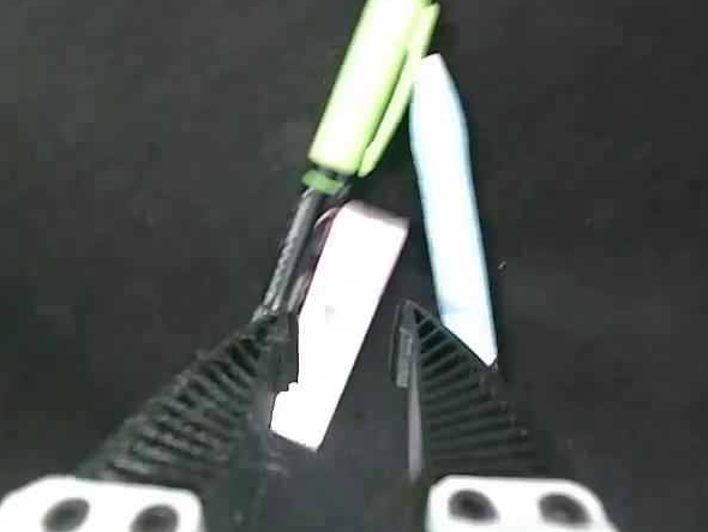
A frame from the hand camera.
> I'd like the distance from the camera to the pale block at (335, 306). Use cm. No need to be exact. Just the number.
13
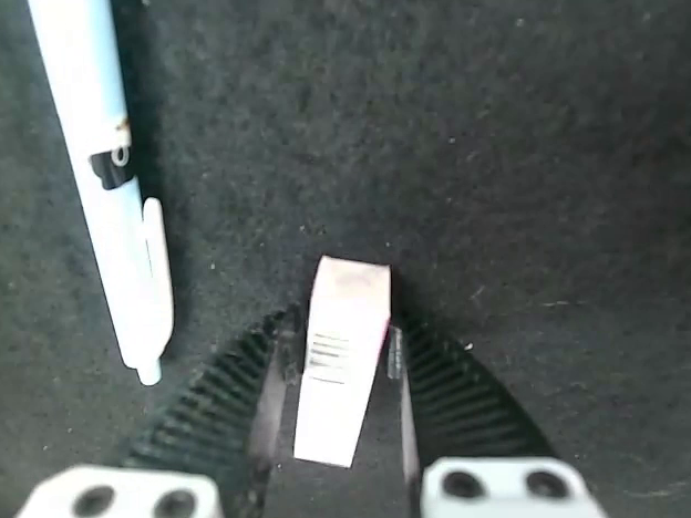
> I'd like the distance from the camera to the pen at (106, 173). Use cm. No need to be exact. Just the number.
10
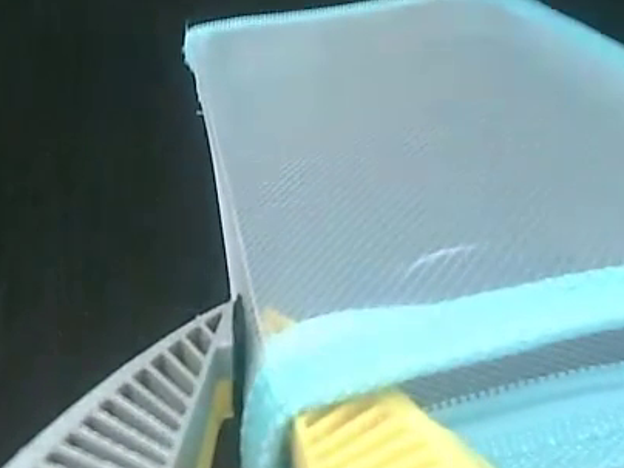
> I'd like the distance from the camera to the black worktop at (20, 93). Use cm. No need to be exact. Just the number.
28
